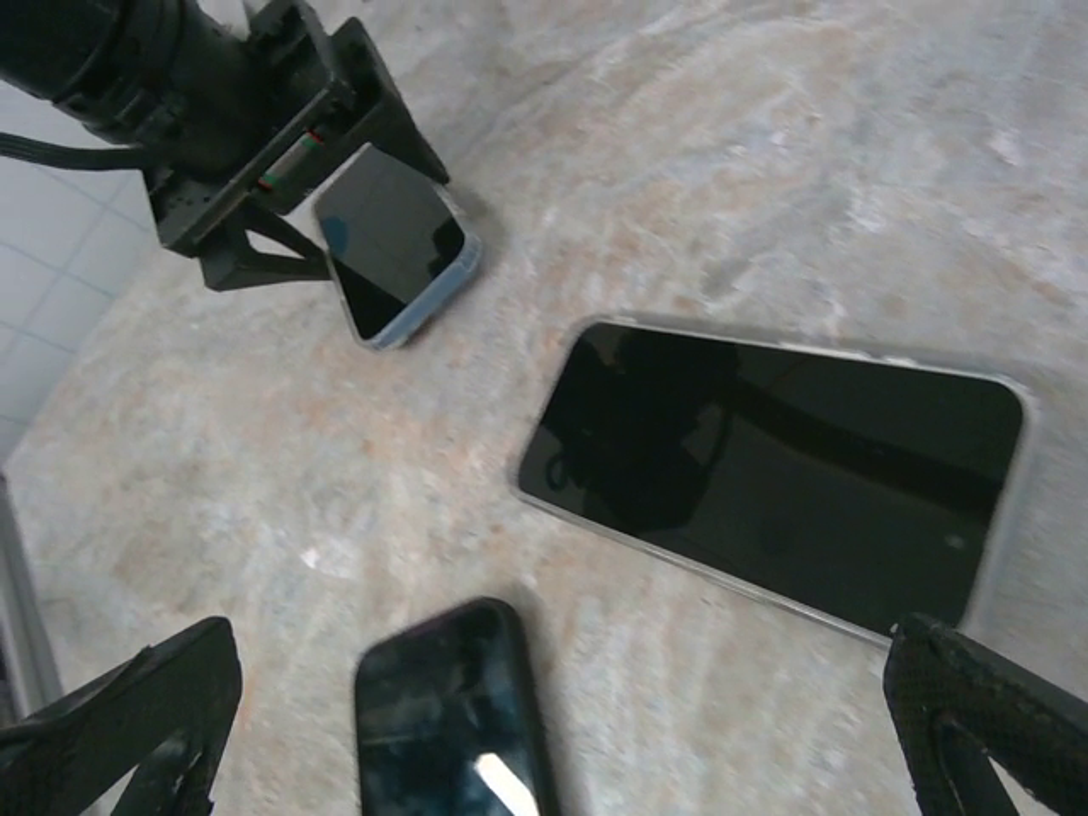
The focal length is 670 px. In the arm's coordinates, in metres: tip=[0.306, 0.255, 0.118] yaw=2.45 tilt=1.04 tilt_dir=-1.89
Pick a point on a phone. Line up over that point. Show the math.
Phone: pixel (447, 714)
Where the gripper would land: (784, 697)
Error right in the image ≈ -0.109 m
Error up in the image ≈ -0.002 m
Image right, in the arm's axes = (cos(yaw), sin(yaw)) = (cos(2.45), sin(2.45)) = (-0.770, 0.638)
Image up, in the arm's axes = (-sin(yaw), cos(yaw)) = (-0.638, -0.770)
Move = error right × image right + error up × image up = -0.109 × (-0.770, 0.638) + (-0.002) × (-0.638, -0.770) = (0.085, -0.068) m
Target = tip + move = (0.306, 0.255) + (0.085, -0.068) = (0.391, 0.187) m
Length of the move = √(0.085² + (-0.068)²) = 0.109 m
Lined up before moving (within 0.02 m)? 0.109 ≥ 0.02, so no
